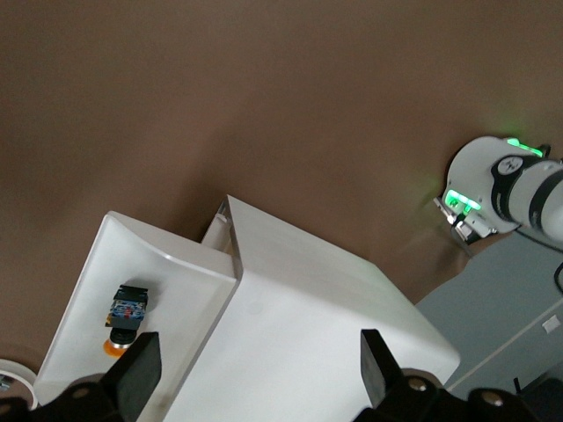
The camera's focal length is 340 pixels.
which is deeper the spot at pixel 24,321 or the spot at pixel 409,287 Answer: The spot at pixel 409,287, I'd say.
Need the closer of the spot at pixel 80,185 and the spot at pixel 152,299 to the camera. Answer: The spot at pixel 152,299 is closest.
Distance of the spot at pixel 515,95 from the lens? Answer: 669 millimetres from the camera.
